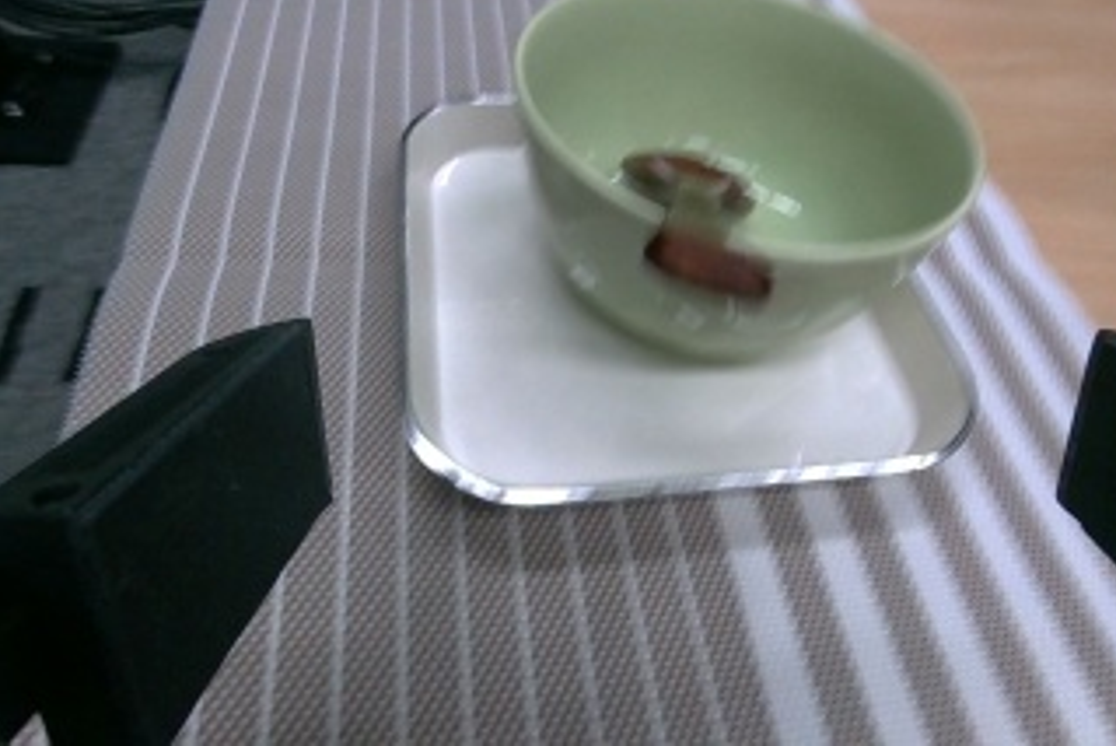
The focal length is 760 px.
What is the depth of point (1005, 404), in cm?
23.1
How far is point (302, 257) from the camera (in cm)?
22.4
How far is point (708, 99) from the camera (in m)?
0.251
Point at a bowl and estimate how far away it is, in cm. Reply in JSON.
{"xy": [753, 148], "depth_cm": 25.6}
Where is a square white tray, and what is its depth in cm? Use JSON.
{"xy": [564, 415], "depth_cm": 19.9}
